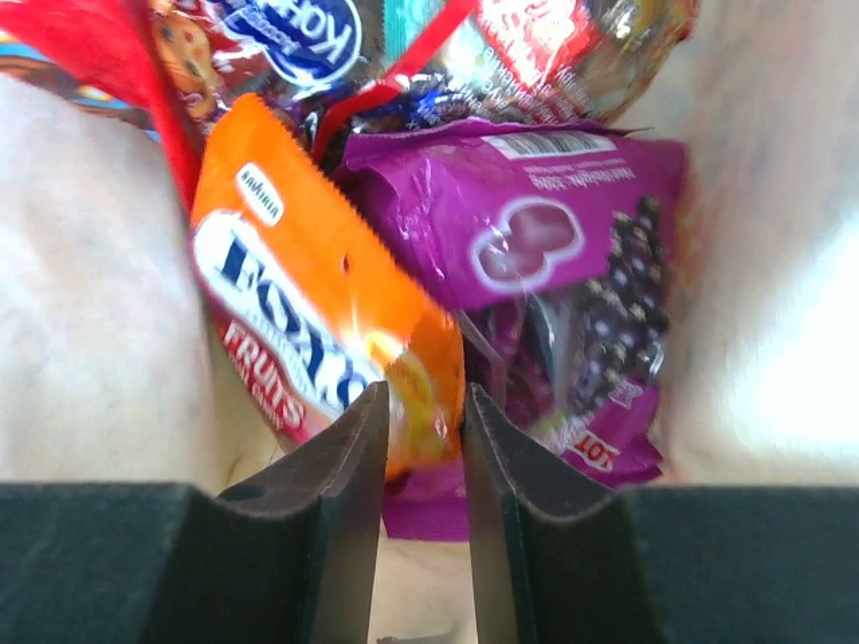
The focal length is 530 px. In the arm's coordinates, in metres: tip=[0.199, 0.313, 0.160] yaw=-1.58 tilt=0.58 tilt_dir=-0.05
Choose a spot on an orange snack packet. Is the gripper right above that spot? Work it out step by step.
Orange snack packet: at (317, 315)
Spot straight below the gripper: (424, 388)
Error right in the image ~ -0.034 m
Error up in the image ~ 0.017 m
Image right, in the arm's axes = (cos(yaw), sin(yaw)) = (cos(-1.58), sin(-1.58)) = (-0.009, -1.000)
Image up, in the arm's axes = (-sin(yaw), cos(yaw)) = (1.000, -0.009)
Move = error right * image right + error up * image up = -0.034 * (-0.009, -1.000) + 0.017 * (1.000, -0.009) = (0.017, 0.034) m
New position = tip + move = (0.199, 0.313) + (0.017, 0.034) = (0.216, 0.347) m
Distance to move = sqrt(0.017**2 + 0.034**2) = 0.038 m
Lined up (within 0.02 m)? 0.038 >= 0.02, so no
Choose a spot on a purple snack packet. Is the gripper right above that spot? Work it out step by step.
Purple snack packet: at (534, 228)
Spot straight below the gripper: (424, 388)
Error right in the image ~ 0.036 m
Error up in the image ~ 0.043 m
Image right, in the arm's axes = (cos(yaw), sin(yaw)) = (cos(-1.58), sin(-1.58)) = (-0.009, -1.000)
Image up, in the arm's axes = (-sin(yaw), cos(yaw)) = (1.000, -0.009)
Move = error right * image right + error up * image up = 0.036 * (-0.009, -1.000) + 0.043 * (1.000, -0.009) = (0.043, -0.036) m
New position = tip + move = (0.199, 0.313) + (0.043, -0.036) = (0.242, 0.277) m
Distance to move = sqrt(0.043**2 + (-0.036)**2) = 0.056 m
Lined up (within 0.02 m)? 0.056 >= 0.02, so no
